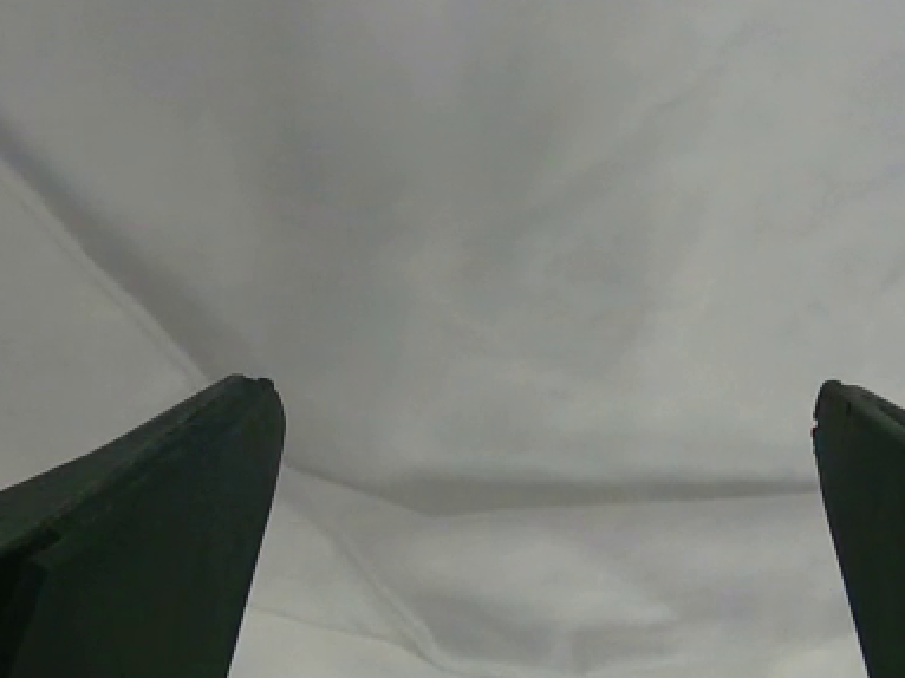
range to the cloth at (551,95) from gripper tips: 8.2 cm
